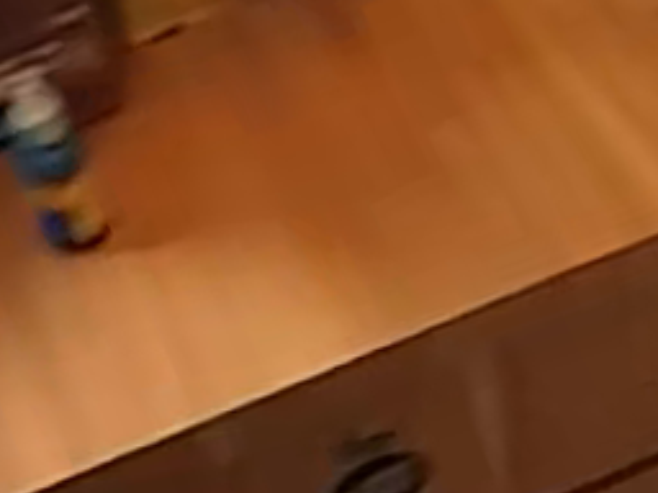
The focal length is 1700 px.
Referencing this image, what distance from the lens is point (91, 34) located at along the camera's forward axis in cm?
73.6

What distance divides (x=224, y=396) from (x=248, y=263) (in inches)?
2.76

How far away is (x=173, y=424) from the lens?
0.647 m

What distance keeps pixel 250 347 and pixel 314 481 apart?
0.086 metres

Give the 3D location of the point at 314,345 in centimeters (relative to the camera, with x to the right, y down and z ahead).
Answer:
(-0.5, 3.8, 66.0)

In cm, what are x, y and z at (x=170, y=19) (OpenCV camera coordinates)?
(-7.4, -10.6, 79.3)

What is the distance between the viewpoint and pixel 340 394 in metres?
0.682

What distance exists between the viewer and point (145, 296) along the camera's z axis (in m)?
0.701

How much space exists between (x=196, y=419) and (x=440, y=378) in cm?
10.8

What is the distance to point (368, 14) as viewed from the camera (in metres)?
0.789

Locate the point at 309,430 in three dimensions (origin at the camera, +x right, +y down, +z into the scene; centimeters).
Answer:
(-0.8, 7.5, 69.5)

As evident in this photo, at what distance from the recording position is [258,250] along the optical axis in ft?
2.329

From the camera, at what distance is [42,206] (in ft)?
2.340

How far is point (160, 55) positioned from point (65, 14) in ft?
0.247

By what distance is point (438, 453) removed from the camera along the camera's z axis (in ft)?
2.438

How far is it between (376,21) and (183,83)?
0.307 ft

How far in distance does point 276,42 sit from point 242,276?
14.0cm

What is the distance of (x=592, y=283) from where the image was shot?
69.5 centimetres
